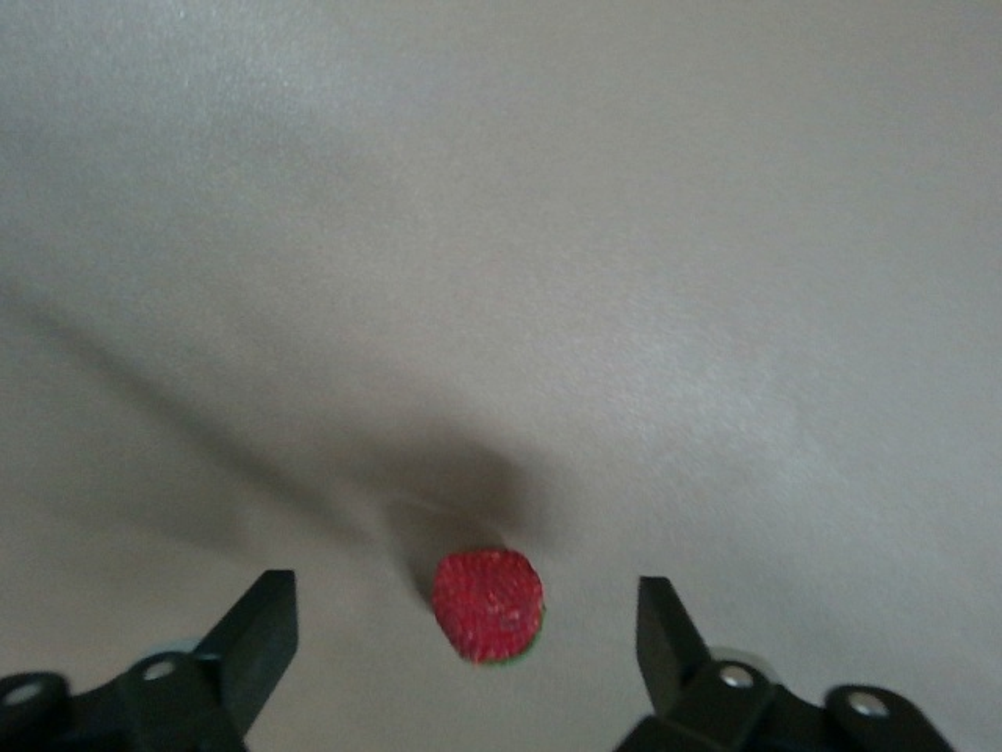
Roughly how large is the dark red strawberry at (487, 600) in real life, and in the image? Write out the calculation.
Physical span ≈ 2.7 cm
Opposite edges: (487, 549), (487, 661)
Apparent span = 661 - 549 = 112 px
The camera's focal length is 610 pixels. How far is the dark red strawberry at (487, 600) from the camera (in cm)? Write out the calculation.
Depth = focal length * physical span / apparent span = 610 * 2.7 / 112 = 14.7 cm
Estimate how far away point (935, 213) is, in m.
0.183
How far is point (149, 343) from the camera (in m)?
0.161
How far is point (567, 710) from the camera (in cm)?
19.6
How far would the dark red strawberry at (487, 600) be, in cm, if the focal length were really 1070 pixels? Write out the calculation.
Depth = focal length * physical span / apparent span = 1070 * 2.7 / 112 = 25.8 cm
